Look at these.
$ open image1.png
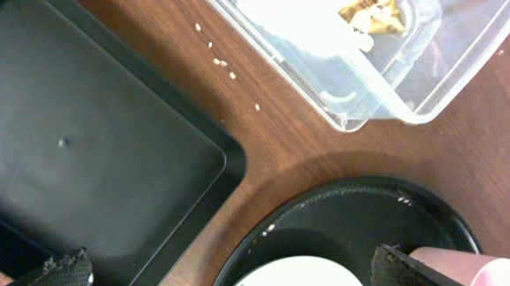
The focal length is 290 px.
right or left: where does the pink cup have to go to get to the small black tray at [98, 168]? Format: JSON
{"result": "left"}

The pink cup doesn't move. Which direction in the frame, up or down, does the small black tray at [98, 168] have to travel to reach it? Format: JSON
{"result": "down"}

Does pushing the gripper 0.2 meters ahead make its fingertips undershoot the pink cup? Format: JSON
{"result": false}

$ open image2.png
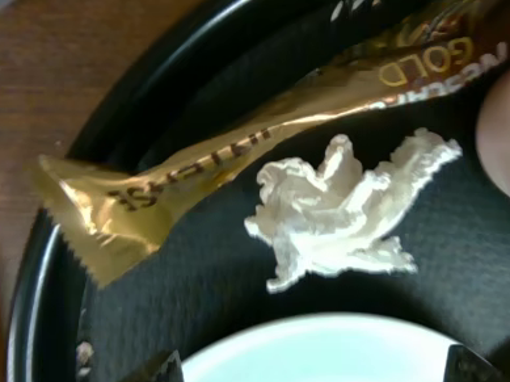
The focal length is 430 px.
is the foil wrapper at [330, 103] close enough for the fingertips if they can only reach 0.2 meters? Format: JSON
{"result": true}

